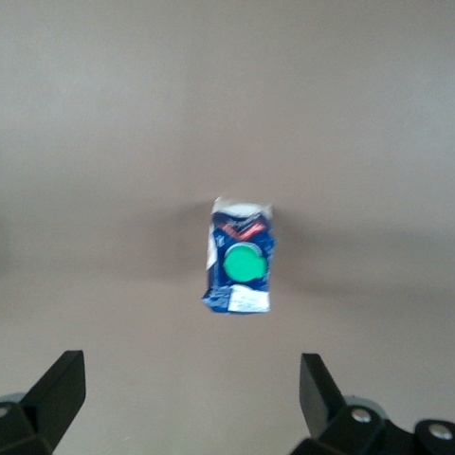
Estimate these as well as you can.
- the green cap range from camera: 32.4 cm
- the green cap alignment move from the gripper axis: right 3.3 cm, up 0.9 cm
